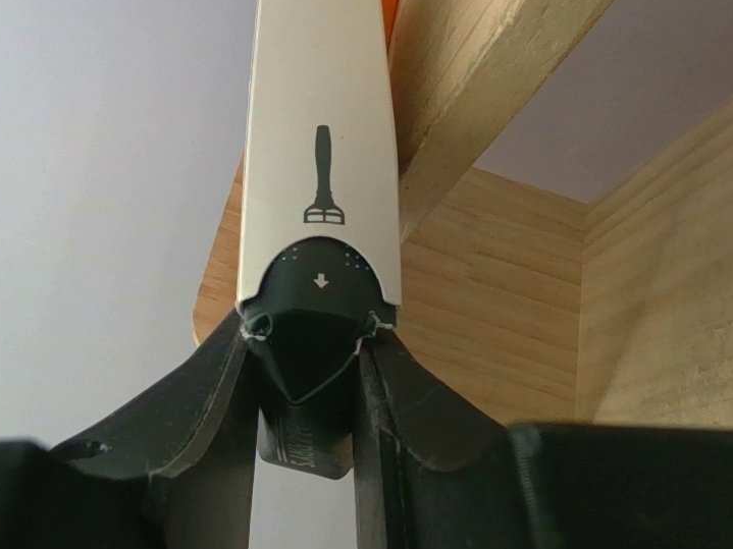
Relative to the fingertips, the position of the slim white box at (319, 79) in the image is higher.
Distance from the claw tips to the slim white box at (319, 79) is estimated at 5.4 cm.
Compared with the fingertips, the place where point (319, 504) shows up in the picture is lower.
